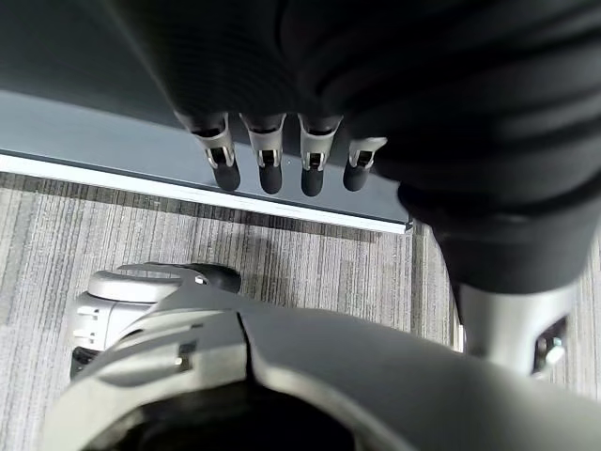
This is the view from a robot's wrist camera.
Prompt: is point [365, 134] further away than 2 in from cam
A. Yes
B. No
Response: A

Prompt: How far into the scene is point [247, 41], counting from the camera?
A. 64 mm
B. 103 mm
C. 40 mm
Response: A

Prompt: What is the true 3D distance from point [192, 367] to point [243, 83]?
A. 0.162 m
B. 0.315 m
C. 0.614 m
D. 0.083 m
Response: D

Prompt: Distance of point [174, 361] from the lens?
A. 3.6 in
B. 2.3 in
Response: A

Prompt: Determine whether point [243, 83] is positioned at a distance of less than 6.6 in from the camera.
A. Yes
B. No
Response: A

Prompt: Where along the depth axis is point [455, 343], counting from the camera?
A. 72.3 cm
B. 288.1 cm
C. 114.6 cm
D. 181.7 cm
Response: A

